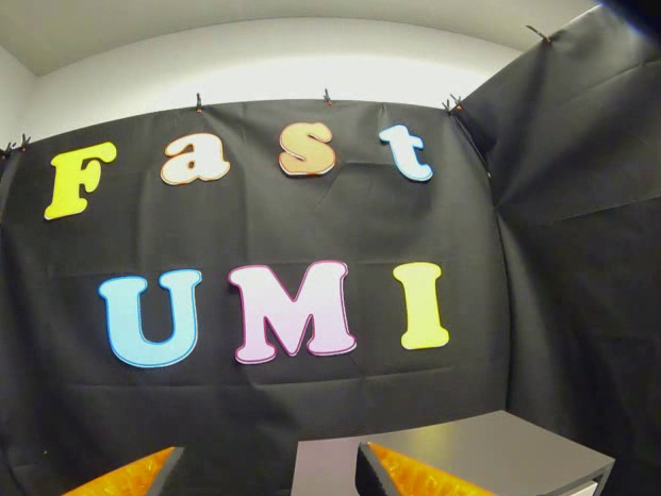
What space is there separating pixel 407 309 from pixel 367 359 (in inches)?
8.39

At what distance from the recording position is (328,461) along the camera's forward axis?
407 mm

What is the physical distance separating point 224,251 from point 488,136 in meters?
1.055

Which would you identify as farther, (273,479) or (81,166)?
(81,166)

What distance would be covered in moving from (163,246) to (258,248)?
0.294m

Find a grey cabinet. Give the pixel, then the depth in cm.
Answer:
(488, 457), 35.5 cm

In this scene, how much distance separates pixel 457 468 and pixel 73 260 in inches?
46.36

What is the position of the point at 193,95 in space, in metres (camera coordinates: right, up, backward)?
(-0.522, 0.763, -1.252)

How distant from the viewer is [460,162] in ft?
4.032

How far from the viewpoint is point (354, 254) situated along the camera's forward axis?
1.077 m

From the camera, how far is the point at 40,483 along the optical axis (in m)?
0.573

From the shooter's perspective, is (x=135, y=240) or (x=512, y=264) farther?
(x=512, y=264)

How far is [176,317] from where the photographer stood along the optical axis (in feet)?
2.978

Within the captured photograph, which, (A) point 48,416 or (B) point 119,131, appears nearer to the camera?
(A) point 48,416

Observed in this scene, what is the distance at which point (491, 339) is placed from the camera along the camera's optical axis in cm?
101.6

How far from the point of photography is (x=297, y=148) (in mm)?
1185

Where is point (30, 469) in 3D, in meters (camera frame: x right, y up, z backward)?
(-0.972, -0.791, -0.578)

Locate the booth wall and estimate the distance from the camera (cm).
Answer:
(264, 403), 86.2 cm

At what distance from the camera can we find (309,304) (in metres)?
0.995
